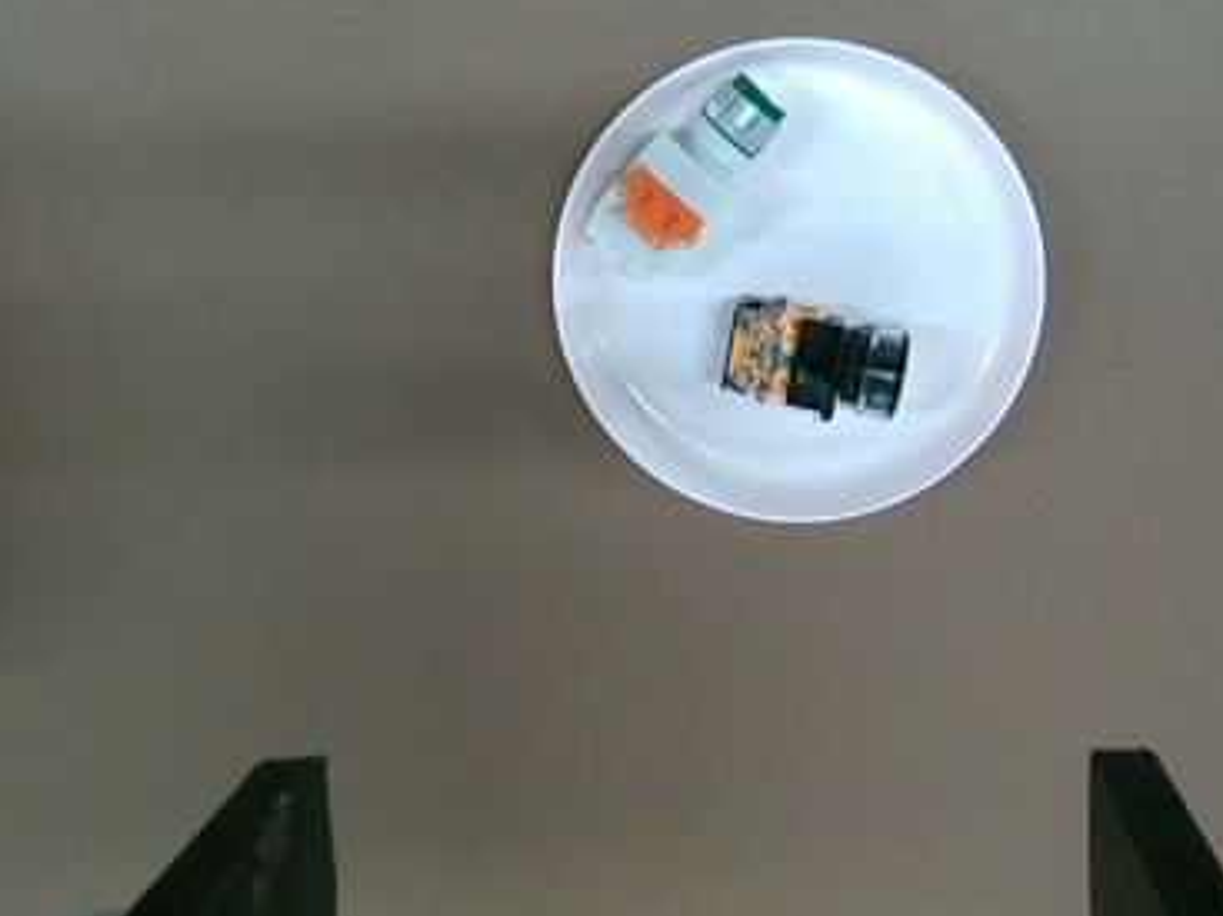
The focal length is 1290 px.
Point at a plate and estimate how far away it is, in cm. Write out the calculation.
Location: (888, 211)
Endpoints: (554, 279), (1044, 279)
Size in the image = 1044 - 554 = 490 px
Physical size ≈ 18.5 cm
Distance from the camera = focal length × physical size / size in the image = 1290 × 18.5 / 490 = 48.7 cm
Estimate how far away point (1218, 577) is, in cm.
52.2
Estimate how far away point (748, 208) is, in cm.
49.2
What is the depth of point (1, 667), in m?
0.538
